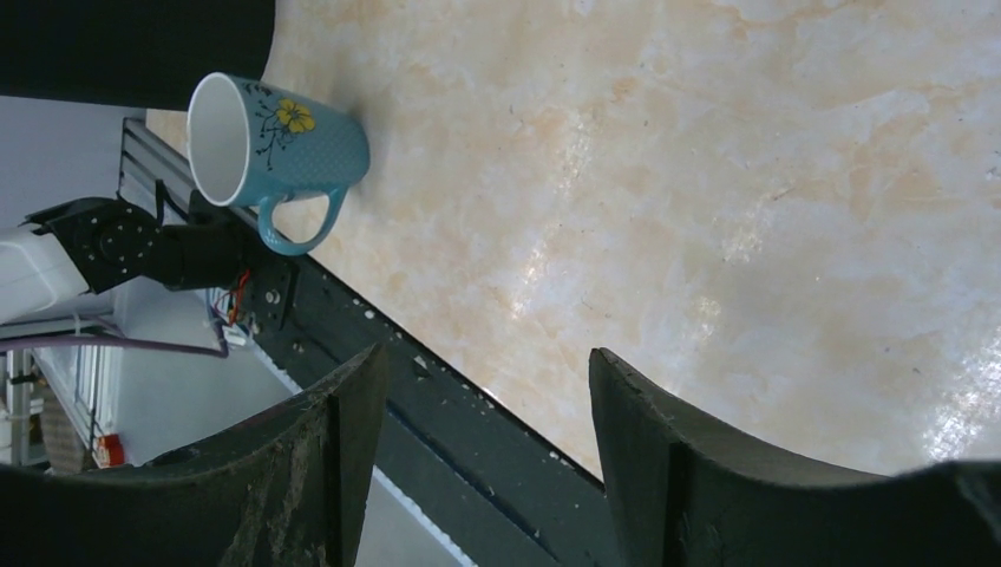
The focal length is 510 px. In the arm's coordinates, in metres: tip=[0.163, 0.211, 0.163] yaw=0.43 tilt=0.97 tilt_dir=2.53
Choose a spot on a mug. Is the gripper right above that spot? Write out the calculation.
Mug: pixel (276, 148)
Spot straight below the gripper: (660, 308)
Offset right in the image: about -0.212 m
Offset up in the image: about 0.094 m
Image right, in the arm's axes = (cos(yaw), sin(yaw)) = (cos(0.43), sin(0.43)) = (0.909, 0.417)
Image up, in the arm's axes = (-sin(yaw), cos(yaw)) = (-0.417, 0.909)
Move = offset right * image right + offset up * image up = -0.212 * (0.909, 0.417) + 0.094 * (-0.417, 0.909) = (-0.232, -0.003) m
New position = tip + move = (0.163, 0.211) + (-0.232, -0.003) = (-0.069, 0.208) m
Distance to move = sqrt((-0.232)^2 + (-0.003)^2) = 0.232 m
Lined up (within 0.02 m)? 0.232 >= 0.02, so no
